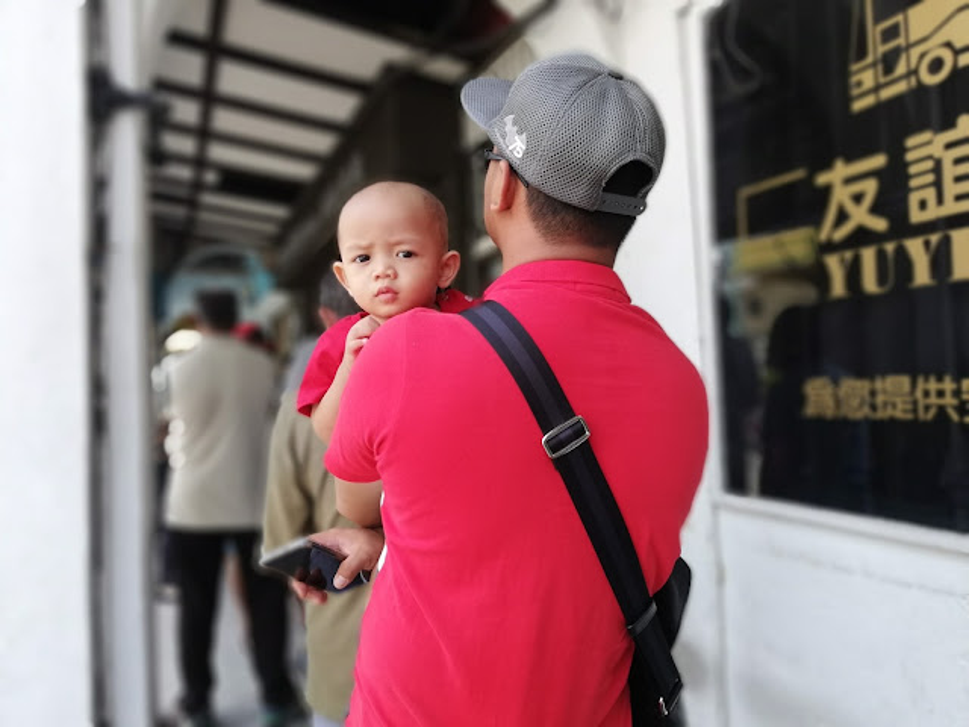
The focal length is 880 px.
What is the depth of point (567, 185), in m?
0.907
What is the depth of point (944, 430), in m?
1.463
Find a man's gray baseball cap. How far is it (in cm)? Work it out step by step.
Position in the image: (571, 129)
Opposite edges: (465, 85), (660, 165)
Span in the image = sqrt((660 - 465)^2 + (165 - 85)^2) = 211 px
Actual span ≈ 21.9 cm
Depth = focal length * actual span / span in the image = 880 * 21.9 / 211 = 91.3 cm
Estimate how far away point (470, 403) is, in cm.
83.7
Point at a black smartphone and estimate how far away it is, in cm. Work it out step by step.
Position in the image: (309, 564)
Opposite edges: (264, 555), (365, 580)
Span in the image = sqrt((365 - 264)^2 + (580 - 555)^2) = 104 px
Actual span ≈ 12.1 cm
Depth = focal length * actual span / span in the image = 880 * 12.1 / 104 = 102.4 cm
